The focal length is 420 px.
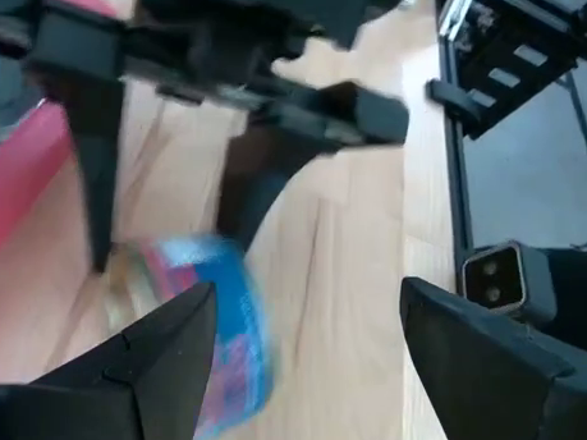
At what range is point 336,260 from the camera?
0.26 m

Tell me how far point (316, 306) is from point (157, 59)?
0.16 metres

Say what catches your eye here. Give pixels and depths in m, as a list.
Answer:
- can (226,325): 0.141 m

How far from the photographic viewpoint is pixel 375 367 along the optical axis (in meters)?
0.24

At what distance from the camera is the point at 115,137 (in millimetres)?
130

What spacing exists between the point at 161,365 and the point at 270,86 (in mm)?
117

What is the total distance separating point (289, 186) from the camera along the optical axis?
27.6 cm

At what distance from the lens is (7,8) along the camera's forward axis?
0.333 ft

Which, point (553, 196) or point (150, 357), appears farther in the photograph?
point (553, 196)

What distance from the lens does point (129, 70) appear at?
136 millimetres

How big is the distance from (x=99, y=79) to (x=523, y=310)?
244mm

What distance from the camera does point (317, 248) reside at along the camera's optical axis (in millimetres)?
260

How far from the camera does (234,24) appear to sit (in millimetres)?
131

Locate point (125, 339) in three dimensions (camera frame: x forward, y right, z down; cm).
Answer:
(7.0, -2.9, 2.1)

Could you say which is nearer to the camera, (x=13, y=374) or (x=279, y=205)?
(x=13, y=374)

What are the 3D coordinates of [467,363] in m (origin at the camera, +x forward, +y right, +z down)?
(0.078, 0.032, 0.027)

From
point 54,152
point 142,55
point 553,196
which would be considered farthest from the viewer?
point 553,196
